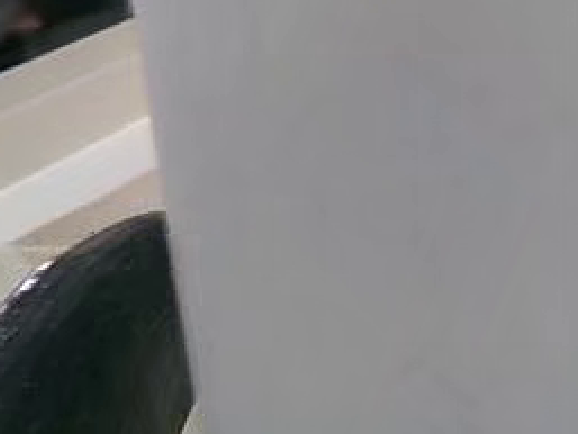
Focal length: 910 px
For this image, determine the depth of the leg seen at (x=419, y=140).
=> About 2.4 inches.
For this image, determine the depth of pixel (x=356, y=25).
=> About 2.4 inches.
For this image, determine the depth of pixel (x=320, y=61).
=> About 2.4 inches.
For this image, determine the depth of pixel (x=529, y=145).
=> About 2.4 inches.
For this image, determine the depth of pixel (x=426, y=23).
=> About 2.3 inches.
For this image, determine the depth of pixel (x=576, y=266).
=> About 2.4 inches.
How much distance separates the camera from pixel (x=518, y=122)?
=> About 2.4 inches.
